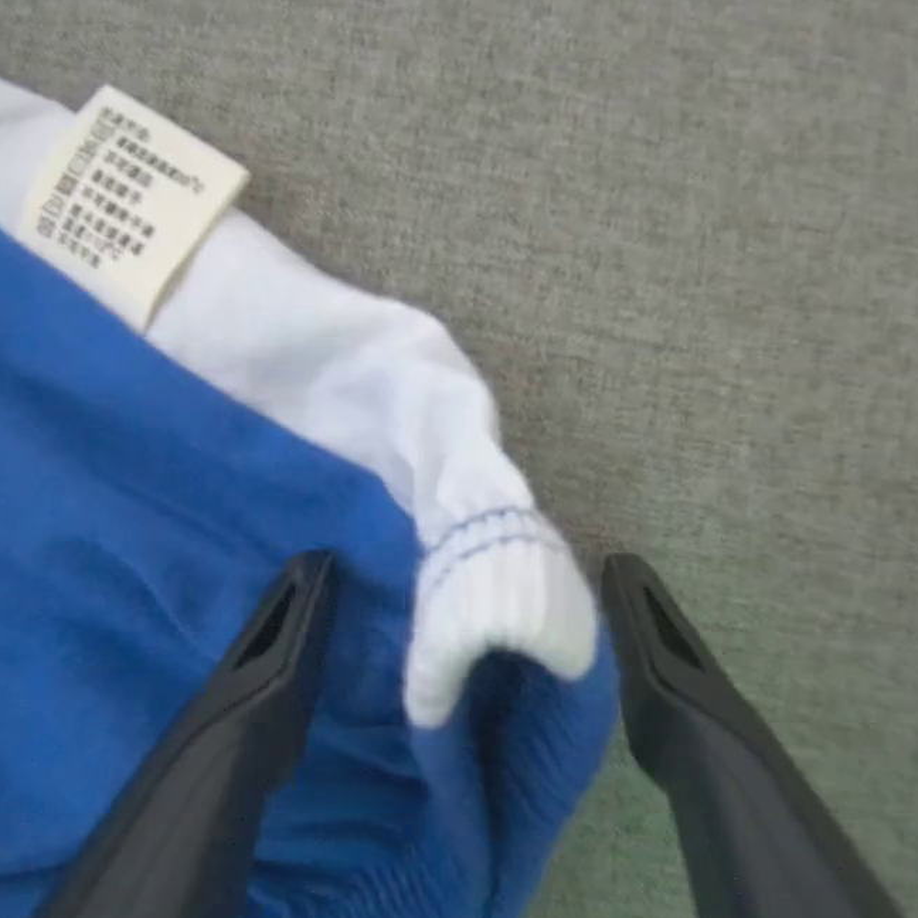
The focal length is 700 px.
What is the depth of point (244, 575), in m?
0.097
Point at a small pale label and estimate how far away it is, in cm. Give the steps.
Pixel: (136, 189)
Edges: (72, 278), (177, 126)
Span in pixels = sqrt((177 - 72)**2 + (278 - 126)**2) = 185 px
Physical span ~ 2.6 cm
Distance from the camera = focal length * physical span / span in pixels = 700 * 2.6 / 185 = 9.8 cm
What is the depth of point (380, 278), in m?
0.106
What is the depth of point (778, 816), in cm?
6.5
